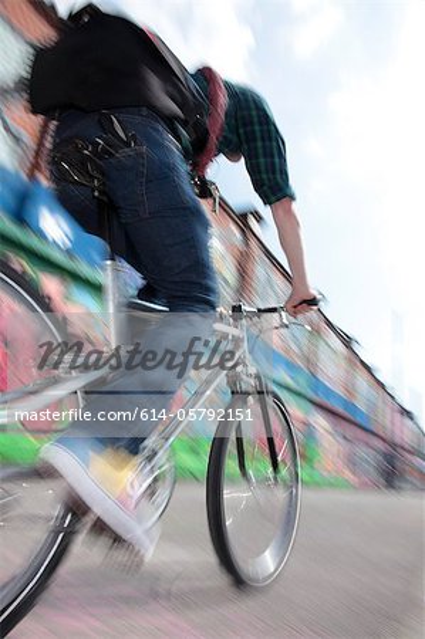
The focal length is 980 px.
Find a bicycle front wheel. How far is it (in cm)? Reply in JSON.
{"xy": [253, 489], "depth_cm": 325.4}
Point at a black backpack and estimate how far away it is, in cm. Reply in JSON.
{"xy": [115, 74], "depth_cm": 255.4}
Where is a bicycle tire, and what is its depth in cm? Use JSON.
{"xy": [219, 499], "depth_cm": 299.8}
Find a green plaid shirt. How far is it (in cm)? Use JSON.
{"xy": [255, 141], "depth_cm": 288.4}
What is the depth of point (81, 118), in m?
2.605
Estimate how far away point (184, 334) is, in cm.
268.1
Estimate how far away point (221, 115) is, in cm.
279.9
